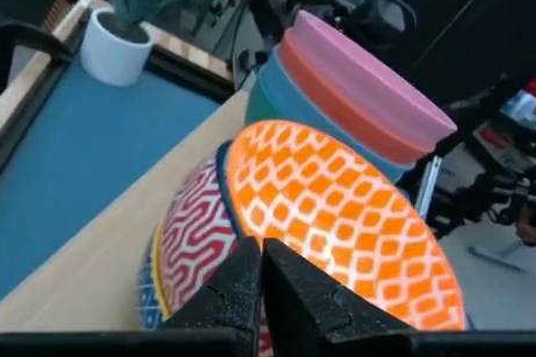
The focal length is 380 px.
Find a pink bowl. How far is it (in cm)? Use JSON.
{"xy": [366, 80], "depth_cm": 24.3}
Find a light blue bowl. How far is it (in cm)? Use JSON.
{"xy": [277, 97], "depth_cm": 28.7}
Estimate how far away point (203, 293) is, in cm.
7.1
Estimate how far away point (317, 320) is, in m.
0.062
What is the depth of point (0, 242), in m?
0.360
